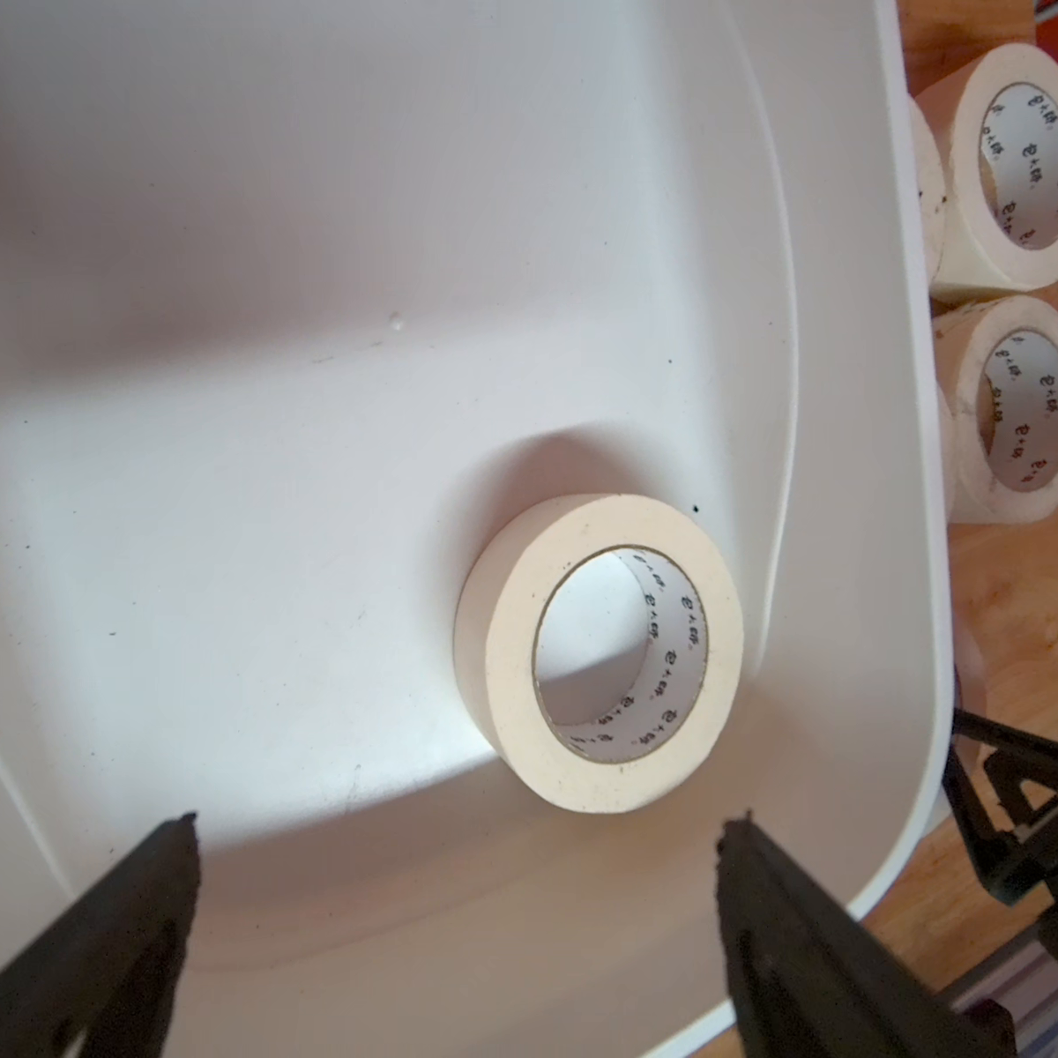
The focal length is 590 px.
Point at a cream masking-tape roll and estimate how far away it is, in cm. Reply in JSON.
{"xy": [607, 762], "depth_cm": 23.0}
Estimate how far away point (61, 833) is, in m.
0.192
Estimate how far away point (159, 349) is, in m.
0.209
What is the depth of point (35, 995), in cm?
6.4
